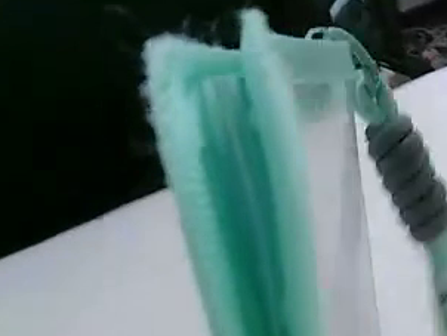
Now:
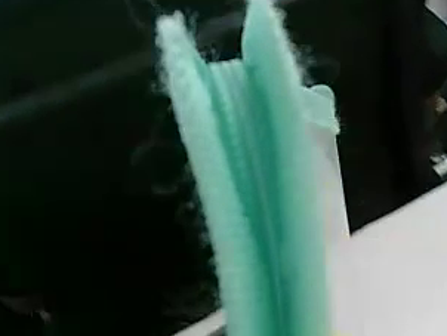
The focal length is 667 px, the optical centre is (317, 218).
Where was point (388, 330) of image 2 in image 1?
hidden
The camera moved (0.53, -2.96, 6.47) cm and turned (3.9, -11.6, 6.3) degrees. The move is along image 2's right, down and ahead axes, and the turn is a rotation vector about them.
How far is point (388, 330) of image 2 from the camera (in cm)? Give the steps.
Same point in image 1: hidden, so can't triangulate
Depth ~ 41.0 cm
